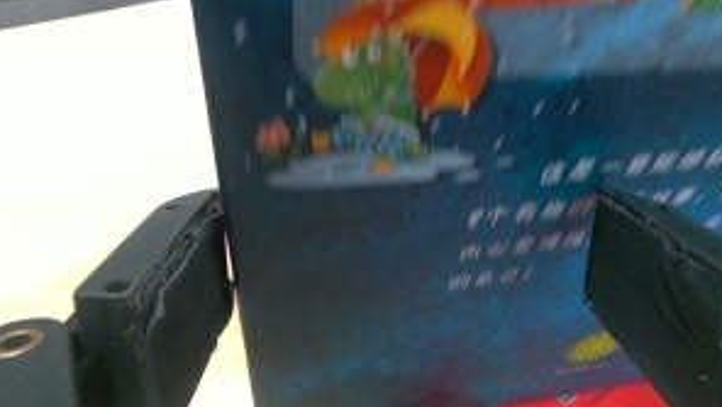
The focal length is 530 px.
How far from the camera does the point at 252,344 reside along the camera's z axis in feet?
0.39

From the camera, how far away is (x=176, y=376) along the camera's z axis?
0.08 meters

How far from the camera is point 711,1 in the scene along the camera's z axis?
93 mm

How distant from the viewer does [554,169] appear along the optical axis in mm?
93

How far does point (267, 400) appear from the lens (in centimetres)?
13.5

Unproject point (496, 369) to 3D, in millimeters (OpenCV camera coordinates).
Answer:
(40, 49, 157)

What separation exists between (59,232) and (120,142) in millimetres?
69

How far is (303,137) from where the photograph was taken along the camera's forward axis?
0.08 m

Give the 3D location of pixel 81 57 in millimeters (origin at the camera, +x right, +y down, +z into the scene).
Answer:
(-188, -99, 350)

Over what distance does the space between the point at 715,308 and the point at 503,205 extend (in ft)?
0.12

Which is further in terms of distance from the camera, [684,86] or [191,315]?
[684,86]

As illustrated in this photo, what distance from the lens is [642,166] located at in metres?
0.10

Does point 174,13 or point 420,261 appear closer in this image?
point 420,261

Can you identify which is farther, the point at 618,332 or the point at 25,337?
the point at 618,332

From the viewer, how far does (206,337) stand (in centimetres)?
8.8

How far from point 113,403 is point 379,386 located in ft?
0.29

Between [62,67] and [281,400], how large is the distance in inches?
11.92

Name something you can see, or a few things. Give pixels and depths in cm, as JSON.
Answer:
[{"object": "blue book", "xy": [518, 145], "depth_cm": 8.9}]
